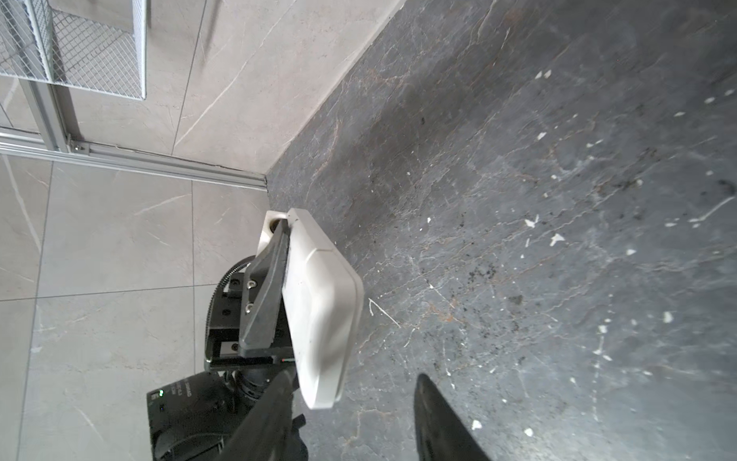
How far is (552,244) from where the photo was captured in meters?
0.247

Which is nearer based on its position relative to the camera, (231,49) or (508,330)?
(508,330)

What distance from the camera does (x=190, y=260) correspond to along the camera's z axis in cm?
63.2

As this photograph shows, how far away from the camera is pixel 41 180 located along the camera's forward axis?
1.634ft

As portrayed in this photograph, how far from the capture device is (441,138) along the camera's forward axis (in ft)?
1.097

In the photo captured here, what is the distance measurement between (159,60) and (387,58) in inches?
14.63

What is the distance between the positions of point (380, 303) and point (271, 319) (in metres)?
0.247

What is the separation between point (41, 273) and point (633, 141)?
866mm

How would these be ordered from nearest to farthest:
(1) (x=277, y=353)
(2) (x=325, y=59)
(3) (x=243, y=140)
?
(1) (x=277, y=353) → (2) (x=325, y=59) → (3) (x=243, y=140)

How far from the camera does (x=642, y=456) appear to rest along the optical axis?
203 mm

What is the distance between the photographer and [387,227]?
1.296 feet

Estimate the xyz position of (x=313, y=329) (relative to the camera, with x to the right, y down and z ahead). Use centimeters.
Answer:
(-2.1, 3.5, 9.8)

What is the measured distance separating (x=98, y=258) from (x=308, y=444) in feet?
1.867

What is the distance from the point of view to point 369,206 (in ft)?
1.396

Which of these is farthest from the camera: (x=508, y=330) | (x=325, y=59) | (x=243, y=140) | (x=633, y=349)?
(x=243, y=140)

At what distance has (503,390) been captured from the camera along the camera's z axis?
27.2 cm

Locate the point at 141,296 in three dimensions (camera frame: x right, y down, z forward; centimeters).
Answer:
(-49.9, 13.4, 55.1)

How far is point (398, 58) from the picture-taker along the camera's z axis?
39.1 cm

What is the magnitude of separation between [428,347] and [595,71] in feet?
0.990

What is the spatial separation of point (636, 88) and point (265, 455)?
31.4 centimetres

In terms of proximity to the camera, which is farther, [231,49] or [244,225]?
[244,225]

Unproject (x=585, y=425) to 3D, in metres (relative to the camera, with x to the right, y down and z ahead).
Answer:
(0.177, 0.149, 0.226)

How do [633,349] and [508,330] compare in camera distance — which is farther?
[508,330]
